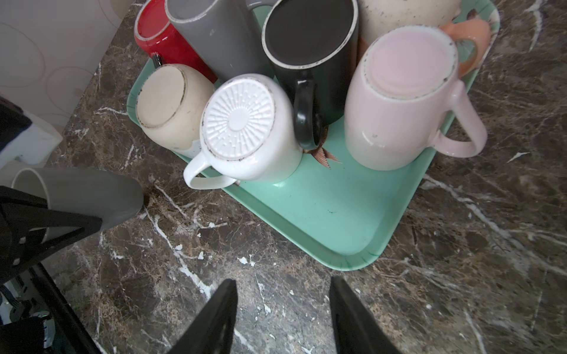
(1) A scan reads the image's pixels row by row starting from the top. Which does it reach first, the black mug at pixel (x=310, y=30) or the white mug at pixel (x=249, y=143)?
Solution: the black mug
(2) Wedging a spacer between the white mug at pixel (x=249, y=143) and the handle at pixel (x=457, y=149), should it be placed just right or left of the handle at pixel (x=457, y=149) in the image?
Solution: left
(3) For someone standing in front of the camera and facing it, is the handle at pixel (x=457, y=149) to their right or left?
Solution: left
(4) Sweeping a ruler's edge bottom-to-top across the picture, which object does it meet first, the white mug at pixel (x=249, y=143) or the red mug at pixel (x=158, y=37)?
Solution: the white mug
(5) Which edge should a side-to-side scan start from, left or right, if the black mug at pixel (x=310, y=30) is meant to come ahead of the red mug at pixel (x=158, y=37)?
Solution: right
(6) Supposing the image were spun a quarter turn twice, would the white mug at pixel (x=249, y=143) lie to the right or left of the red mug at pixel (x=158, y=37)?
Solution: left
